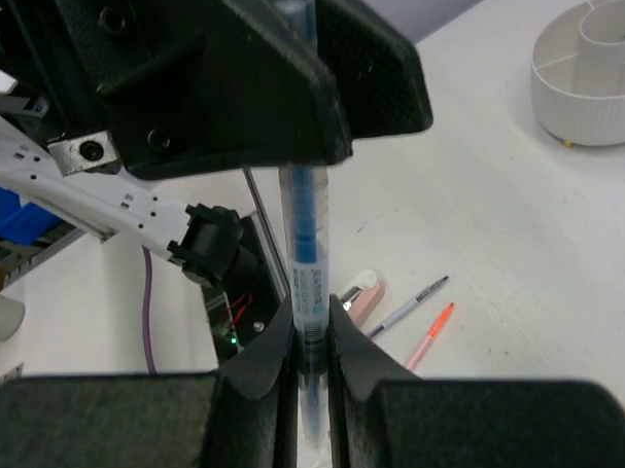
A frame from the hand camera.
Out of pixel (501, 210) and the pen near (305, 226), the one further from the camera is pixel (501, 210).
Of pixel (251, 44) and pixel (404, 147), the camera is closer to pixel (251, 44).
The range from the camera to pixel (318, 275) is 100mm.
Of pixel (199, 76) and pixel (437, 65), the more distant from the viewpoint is pixel (437, 65).
